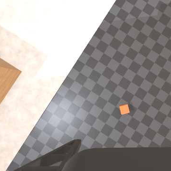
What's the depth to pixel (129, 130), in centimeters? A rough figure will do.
39 cm from the camera.
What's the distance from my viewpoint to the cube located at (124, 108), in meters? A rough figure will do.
The depth is 0.37 m.
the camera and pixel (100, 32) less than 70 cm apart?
Yes
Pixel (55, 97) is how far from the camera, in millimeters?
The depth is 419 mm.
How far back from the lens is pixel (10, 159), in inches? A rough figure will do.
Around 55 in.
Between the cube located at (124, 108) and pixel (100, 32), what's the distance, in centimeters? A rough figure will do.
Around 22 cm.
